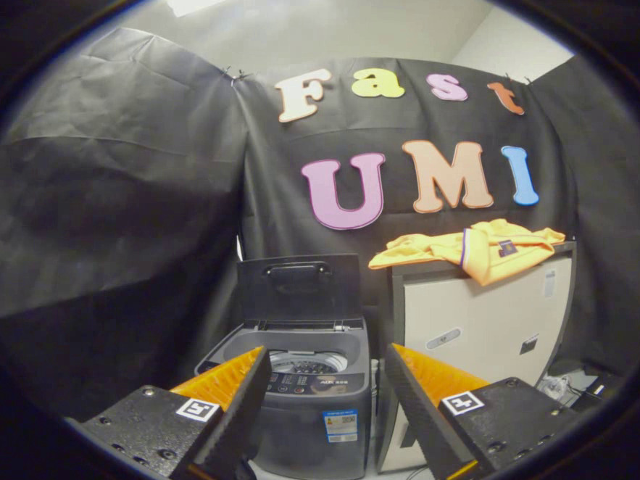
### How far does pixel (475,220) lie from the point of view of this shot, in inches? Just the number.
28.8

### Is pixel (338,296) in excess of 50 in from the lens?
nope

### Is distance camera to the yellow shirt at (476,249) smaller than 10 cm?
nope

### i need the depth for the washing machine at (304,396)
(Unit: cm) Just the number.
33.7

